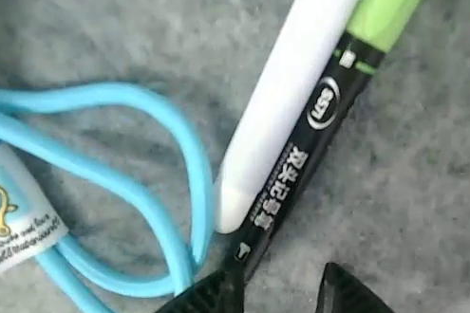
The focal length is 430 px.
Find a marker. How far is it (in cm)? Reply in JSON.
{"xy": [322, 8], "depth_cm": 9.6}
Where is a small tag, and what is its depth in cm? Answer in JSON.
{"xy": [14, 223], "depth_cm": 11.9}
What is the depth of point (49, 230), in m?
0.126
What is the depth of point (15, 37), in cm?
11.0
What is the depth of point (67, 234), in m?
0.131
